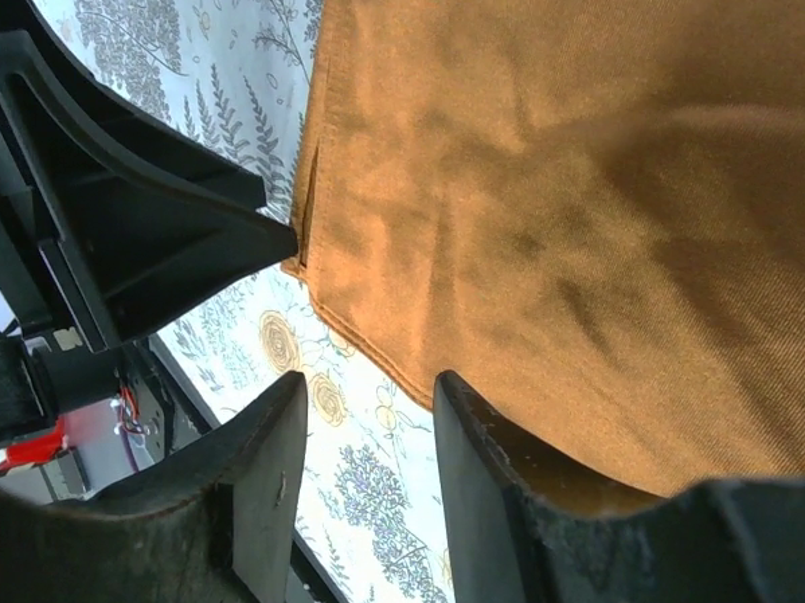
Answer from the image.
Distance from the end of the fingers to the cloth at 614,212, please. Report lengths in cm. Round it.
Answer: I estimate 7 cm.
